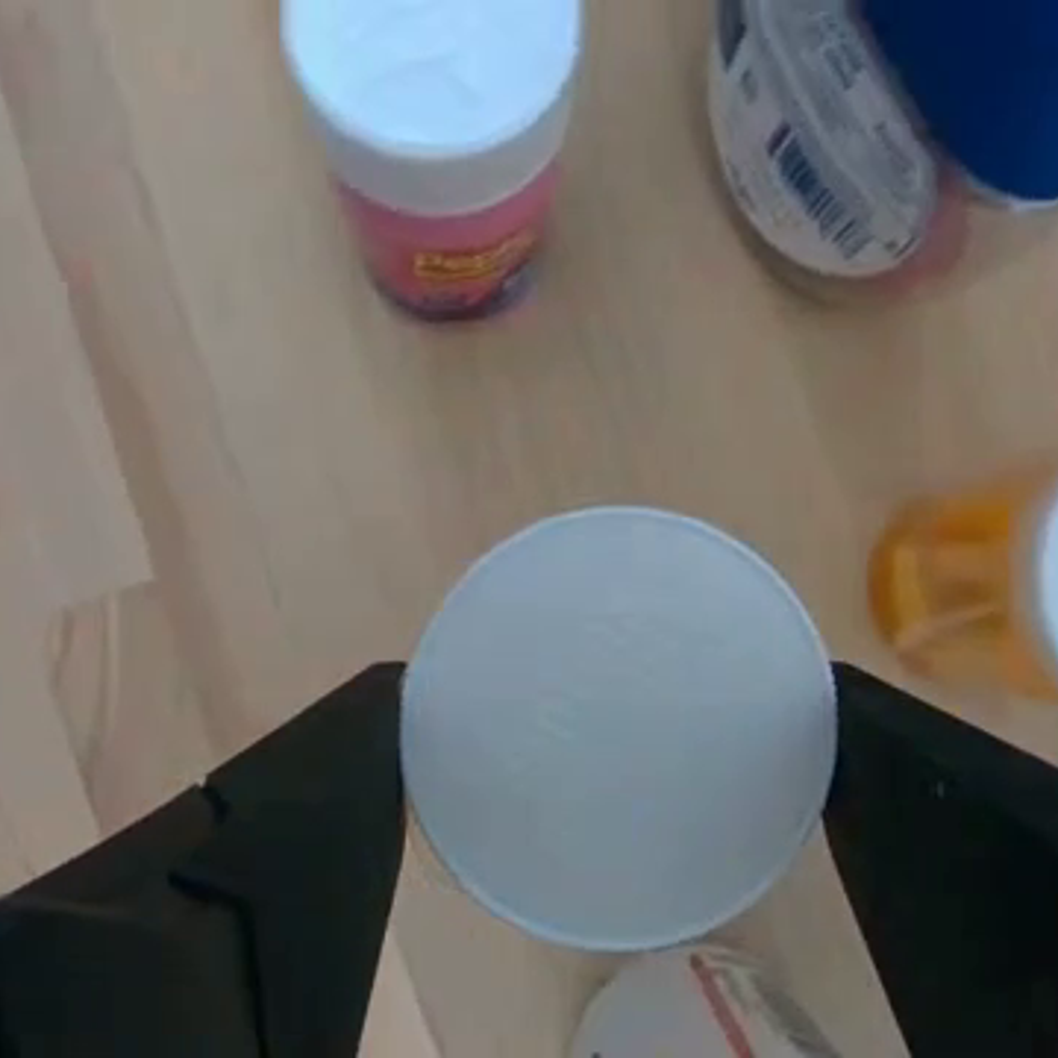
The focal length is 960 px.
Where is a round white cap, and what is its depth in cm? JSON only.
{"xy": [430, 74], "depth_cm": 11.8}
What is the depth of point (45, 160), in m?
0.34
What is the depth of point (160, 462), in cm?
33.6
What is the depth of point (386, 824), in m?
0.09
